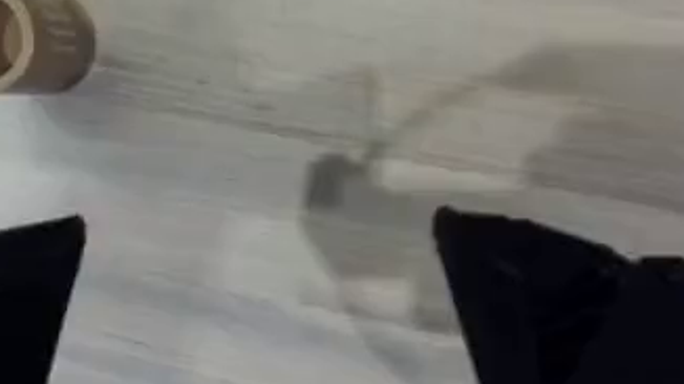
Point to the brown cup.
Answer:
(19, 38)

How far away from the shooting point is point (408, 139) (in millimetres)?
413

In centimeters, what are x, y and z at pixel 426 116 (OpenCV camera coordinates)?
(4.4, -4.0, 41.1)

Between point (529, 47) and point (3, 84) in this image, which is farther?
point (529, 47)

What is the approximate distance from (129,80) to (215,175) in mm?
74

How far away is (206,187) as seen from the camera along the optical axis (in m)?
0.430

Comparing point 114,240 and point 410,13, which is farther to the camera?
point 114,240

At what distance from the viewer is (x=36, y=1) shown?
391 mm

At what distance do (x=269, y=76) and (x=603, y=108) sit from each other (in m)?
0.171

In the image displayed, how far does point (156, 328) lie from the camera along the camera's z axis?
443 millimetres

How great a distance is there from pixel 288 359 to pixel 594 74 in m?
0.222

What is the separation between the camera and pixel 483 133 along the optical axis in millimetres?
408

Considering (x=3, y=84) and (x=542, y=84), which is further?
(x=542, y=84)

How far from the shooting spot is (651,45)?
393 millimetres

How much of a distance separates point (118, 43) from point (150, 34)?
0.065 ft

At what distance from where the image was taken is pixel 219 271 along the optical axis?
0.434 m

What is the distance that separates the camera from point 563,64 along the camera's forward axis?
1.311 ft

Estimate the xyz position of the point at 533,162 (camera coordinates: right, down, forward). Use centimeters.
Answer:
(9.7, -1.5, 40.7)
